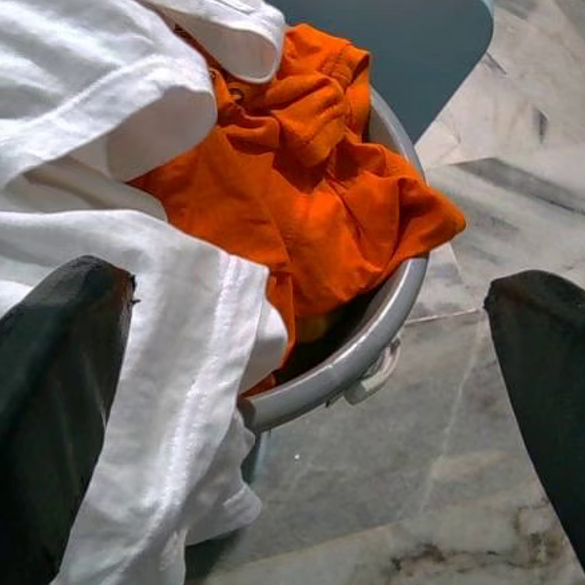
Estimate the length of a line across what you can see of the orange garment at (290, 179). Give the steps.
Physical size ≈ 14.9 cm
Edges: (213, 65), (365, 290)
Size in the image = √((365 − 213)² + (290 − 65)²) = 272 px
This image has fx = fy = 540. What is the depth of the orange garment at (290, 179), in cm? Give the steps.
Distance = focal length × physical size / size in the image = 540 × 14.9 / 272 = 29.6 cm
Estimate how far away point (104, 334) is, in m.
0.089
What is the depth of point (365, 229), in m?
0.314
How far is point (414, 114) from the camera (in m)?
0.452
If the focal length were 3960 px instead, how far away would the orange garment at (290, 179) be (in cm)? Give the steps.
Distance = focal length × physical size / size in the image = 3960 × 14.9 / 272 = 216.9 cm
